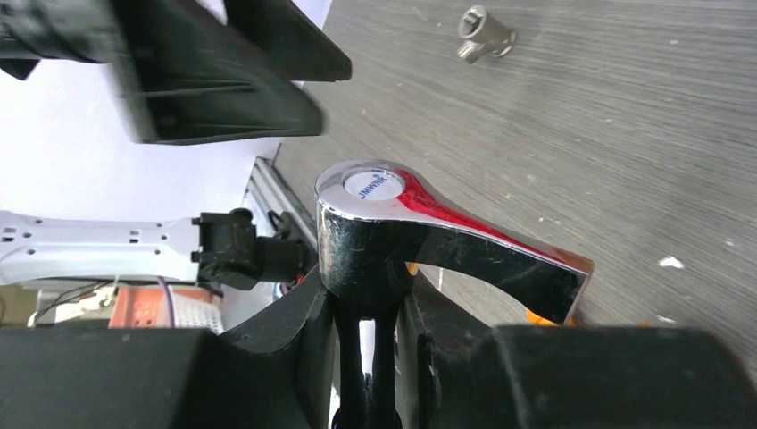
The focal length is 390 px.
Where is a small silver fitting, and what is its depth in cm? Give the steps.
Location: (487, 36)
Endpoints: (459, 22), (502, 56)
Size in the image = sqrt((502 - 459)^2 + (56 - 22)^2) = 55 px
Actual size ≈ 4.7 cm
Distance = focal length * actual size / size in the image = 390 * 4.7 / 55 = 33.3 cm
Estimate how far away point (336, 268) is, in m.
0.101
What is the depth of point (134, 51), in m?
0.155
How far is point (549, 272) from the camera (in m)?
0.088
